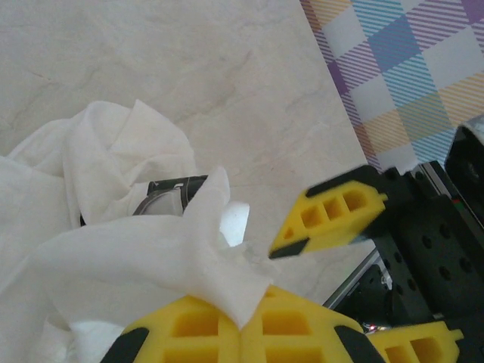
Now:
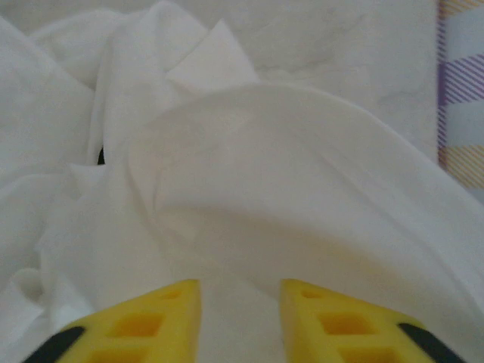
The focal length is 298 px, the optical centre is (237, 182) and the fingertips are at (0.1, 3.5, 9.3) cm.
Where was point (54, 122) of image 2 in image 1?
[41, 207]
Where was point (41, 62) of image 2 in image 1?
[22, 171]
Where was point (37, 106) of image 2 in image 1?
[27, 200]
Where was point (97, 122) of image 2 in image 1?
[72, 197]
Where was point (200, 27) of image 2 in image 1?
[124, 109]
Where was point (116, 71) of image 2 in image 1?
[75, 160]
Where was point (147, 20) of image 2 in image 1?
[86, 117]
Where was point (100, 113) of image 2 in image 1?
[72, 191]
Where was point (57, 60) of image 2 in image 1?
[31, 165]
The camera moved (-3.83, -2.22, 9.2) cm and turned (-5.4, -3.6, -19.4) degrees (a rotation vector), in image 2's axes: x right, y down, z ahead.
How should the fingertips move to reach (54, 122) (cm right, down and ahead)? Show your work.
Same point in image 1: (41, 207)
Lens distortion: small, but the shift is too small to rely on once the turn is undone
Depth: about 21.3 cm
Right of the camera: about -13.2 cm
Down from the camera: about -4.4 cm
Offset = (right, down, depth) - fingertips = (-13.2, -4.4, 21.3) - (0.1, 3.5, 9.3) = (-13.3, -7.9, 12.0) cm
Between the fingers? no
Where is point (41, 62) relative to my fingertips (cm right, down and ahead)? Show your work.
Same point in image 1: (22, 171)
Lens distortion: small
Without the rotation = (22, 171) rotated by (5.4, 3.6, 19.4) degrees = (65, 78)
Shift in x = 65 - 41 = 24 px
Pixels from centre = 65 - 237 = -172 px
Depth = (focal length * move right - pixels from centre * move ahead) / shift = (298 * (-3.83) - (-172) * 9.2) / 24 = (-1141.34 - (-1582.4)) / 24 = 441.06 / 24 = 18.4 cm
Right of the camera: about -12.3 cm
Down from the camera: about -7.5 cm
Offset = (right, down, depth) - fingertips = (-12.3, -7.5, 18.4) - (0.1, 3.5, 9.3) = (-12.4, -11.0, 9.1) cm
Between the fingers? no
